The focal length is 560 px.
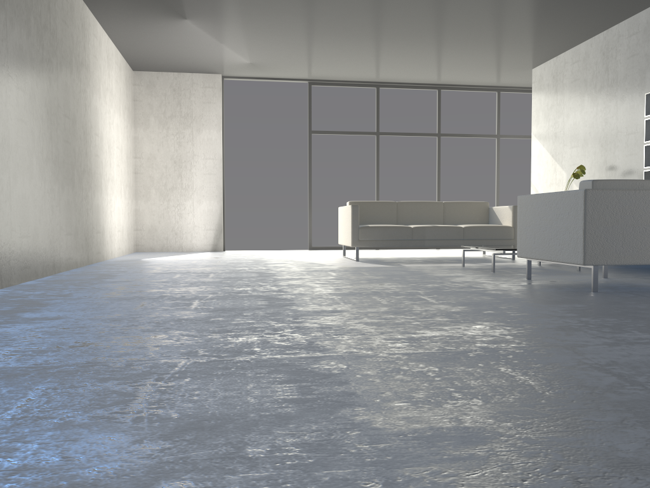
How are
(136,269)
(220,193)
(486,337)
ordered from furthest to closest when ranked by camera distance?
(220,193) → (136,269) → (486,337)

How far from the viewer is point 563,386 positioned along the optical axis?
1.38 meters

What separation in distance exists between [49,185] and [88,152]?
3.99 feet

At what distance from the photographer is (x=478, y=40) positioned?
6503 millimetres

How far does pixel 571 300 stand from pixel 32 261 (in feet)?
11.5

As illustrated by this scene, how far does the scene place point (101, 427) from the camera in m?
1.10

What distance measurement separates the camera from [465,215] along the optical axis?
21.9 feet

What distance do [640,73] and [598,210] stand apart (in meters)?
3.25

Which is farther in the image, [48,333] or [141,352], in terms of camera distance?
[48,333]

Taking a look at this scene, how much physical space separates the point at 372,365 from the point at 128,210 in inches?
254

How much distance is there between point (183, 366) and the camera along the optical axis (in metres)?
1.58

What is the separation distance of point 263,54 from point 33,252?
4.07m

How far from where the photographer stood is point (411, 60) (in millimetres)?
7257

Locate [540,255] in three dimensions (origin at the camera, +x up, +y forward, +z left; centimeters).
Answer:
(-7, 369, -141)

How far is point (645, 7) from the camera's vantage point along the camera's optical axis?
549 centimetres

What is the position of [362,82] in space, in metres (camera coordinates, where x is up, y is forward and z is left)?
(2.38, 8.34, -0.56)

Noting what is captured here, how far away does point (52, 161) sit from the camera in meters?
4.41

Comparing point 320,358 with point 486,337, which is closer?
point 320,358

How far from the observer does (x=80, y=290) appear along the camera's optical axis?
3.37 m

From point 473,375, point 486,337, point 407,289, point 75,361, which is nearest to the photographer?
point 473,375

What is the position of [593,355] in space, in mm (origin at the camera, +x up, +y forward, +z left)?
(-337, 1701, -810)

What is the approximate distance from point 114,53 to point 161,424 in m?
6.45

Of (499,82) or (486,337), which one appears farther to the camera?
(499,82)
